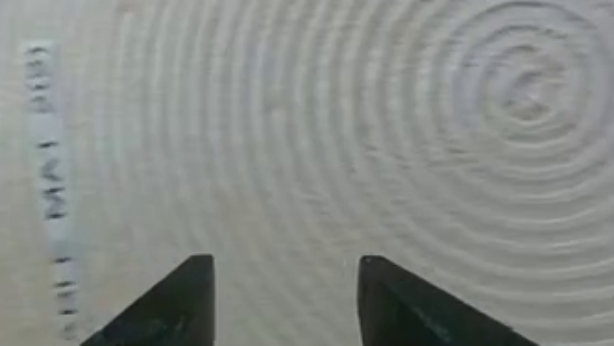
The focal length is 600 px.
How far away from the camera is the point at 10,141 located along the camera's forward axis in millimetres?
164

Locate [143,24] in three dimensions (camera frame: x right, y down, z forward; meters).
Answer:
(-0.045, -0.041, 0.162)

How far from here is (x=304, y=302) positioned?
15.2 cm

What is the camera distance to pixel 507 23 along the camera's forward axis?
0.152m

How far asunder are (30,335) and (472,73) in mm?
137

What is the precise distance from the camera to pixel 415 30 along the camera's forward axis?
0.505ft

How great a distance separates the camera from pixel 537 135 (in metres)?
0.149

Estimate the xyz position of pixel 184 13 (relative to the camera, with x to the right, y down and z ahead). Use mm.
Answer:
(-34, -43, 161)

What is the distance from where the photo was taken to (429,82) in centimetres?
15.3

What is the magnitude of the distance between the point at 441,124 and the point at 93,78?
9.4cm

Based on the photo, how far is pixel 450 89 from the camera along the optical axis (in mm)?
152

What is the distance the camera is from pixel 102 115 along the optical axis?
0.161 m

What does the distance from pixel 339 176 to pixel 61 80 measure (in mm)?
83

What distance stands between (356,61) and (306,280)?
57 millimetres

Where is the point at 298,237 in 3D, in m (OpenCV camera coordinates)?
(-0.003, 0.016, 0.154)

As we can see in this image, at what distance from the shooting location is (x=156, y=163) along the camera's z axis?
0.521 ft

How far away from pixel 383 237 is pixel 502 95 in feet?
0.146

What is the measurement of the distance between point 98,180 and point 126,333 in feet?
0.319
